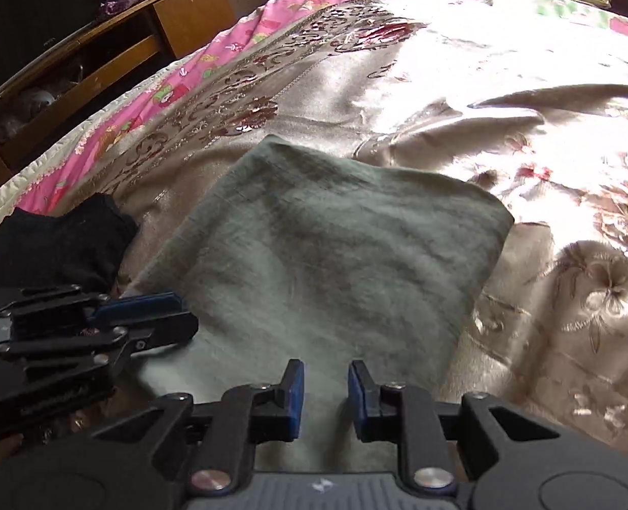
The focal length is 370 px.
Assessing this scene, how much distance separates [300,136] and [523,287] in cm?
25.1

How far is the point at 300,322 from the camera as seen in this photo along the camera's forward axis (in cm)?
20.1

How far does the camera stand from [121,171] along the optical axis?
430mm

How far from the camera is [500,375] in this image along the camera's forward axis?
0.18 m

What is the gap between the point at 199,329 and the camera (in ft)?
0.68

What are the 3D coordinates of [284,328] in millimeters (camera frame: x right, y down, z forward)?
(-16, 38, 196)

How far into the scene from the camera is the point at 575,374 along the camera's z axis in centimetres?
16.5

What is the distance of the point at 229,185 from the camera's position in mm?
258

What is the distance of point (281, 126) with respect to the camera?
0.39m

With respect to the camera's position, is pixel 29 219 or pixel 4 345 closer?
pixel 4 345

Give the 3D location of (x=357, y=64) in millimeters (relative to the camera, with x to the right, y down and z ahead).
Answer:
(58, -262, 469)

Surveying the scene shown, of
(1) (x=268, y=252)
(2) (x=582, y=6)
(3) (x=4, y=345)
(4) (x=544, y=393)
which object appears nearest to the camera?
(3) (x=4, y=345)

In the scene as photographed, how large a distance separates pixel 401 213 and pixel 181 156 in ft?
0.88

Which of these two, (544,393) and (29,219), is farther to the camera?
(29,219)

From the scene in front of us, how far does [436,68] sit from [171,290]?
15.90 inches

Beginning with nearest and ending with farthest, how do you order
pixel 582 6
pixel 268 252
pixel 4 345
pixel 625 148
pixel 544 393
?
pixel 4 345 → pixel 544 393 → pixel 268 252 → pixel 625 148 → pixel 582 6

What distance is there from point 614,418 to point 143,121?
65.1 centimetres

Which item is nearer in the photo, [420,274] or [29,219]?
[420,274]

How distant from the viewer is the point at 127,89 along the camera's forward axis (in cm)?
103.2

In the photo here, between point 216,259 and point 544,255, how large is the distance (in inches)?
8.42

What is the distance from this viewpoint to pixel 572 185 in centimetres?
25.8

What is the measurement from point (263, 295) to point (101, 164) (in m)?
0.40

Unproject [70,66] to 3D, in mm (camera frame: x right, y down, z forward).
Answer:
(-782, -619, 918)
